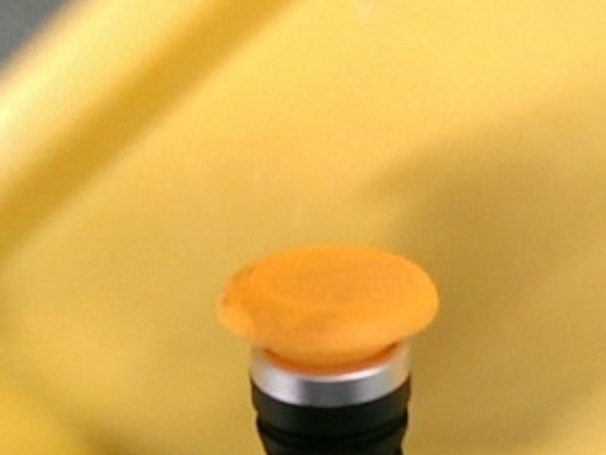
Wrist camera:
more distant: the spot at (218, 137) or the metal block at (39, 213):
No metal block in view
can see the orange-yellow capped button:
Yes
